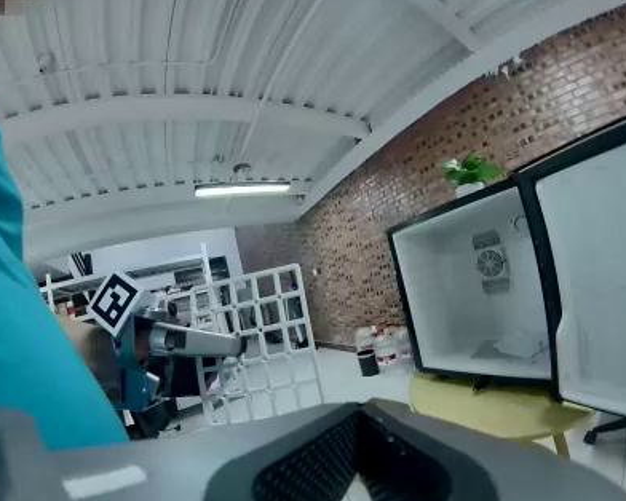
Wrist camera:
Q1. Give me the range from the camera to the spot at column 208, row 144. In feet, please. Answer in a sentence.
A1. Looking through the camera, the spot at column 208, row 144 is about 9.3 feet away.

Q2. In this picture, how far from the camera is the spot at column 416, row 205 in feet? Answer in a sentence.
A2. The distance from the camera to the spot at column 416, row 205 is 8.0 feet.

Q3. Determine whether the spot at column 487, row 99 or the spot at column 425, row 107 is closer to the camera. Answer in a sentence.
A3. In the depth comparison of the spot at column 487, row 99 and the spot at column 425, row 107, the closer one is the spot at column 487, row 99.

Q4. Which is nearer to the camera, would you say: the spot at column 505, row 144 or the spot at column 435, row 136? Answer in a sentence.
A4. Out of the spot at column 505, row 144 and the spot at column 435, row 136, closest to the camera is the spot at column 505, row 144.

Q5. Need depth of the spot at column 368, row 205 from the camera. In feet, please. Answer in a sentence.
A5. The distance between the lens and the spot at column 368, row 205 is 10.2 feet.

